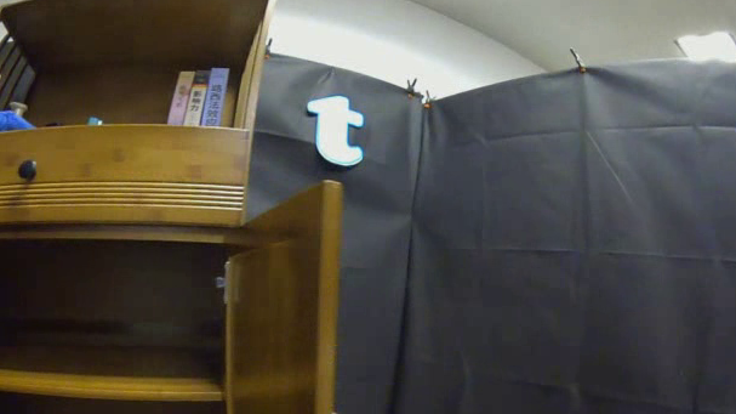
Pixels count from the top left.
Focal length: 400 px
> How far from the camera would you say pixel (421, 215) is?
Somewhere near 132.7 cm.
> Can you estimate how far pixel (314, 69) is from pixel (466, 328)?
Somewhere around 108.5 cm.
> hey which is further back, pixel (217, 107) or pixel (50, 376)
Probably pixel (217, 107).
